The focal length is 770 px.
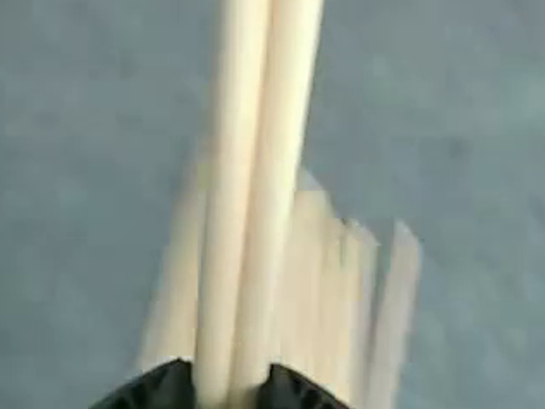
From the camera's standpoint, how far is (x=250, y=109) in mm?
110

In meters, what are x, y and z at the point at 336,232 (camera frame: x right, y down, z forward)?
(0.028, 0.013, 0.345)

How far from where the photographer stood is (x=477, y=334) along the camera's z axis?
1.098 feet

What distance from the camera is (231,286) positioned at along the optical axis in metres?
0.121

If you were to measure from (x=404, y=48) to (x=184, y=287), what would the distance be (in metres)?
0.158

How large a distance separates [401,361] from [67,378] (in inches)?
5.51

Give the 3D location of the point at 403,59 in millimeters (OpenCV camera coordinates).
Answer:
(63, -70, 379)

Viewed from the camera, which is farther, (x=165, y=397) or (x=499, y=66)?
(x=499, y=66)

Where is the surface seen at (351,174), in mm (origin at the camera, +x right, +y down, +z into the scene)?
(36, -14, 356)

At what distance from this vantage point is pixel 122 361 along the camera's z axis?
320 mm

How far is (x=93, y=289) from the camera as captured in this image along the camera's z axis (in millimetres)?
330

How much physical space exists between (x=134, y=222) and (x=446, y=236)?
0.139 metres

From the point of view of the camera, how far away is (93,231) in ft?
1.110

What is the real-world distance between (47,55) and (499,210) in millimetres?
220

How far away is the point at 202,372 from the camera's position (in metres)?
0.126

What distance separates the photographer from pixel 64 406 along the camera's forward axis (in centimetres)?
31.3

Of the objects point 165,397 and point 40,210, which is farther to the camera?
point 40,210

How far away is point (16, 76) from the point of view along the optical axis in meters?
0.360

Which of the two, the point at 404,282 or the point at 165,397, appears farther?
the point at 404,282

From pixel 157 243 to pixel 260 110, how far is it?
0.234 meters

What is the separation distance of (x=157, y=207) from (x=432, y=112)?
13.7cm
